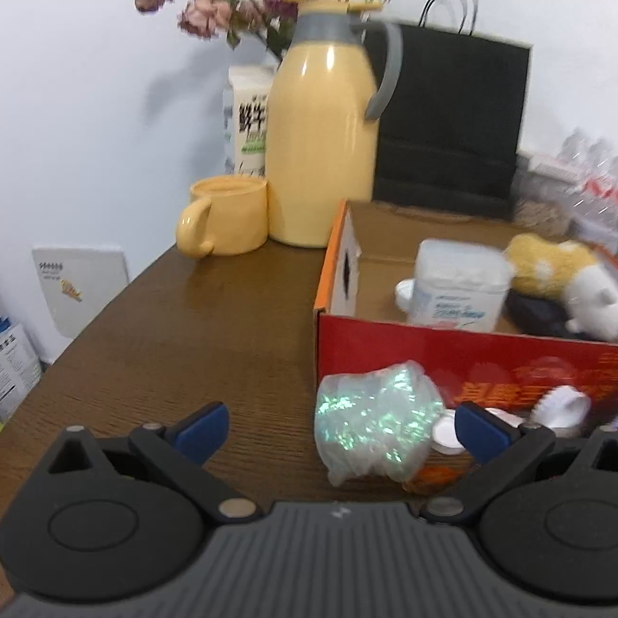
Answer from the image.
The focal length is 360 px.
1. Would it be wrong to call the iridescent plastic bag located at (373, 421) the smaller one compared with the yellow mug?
no
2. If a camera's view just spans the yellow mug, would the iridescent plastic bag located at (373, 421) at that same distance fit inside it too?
yes
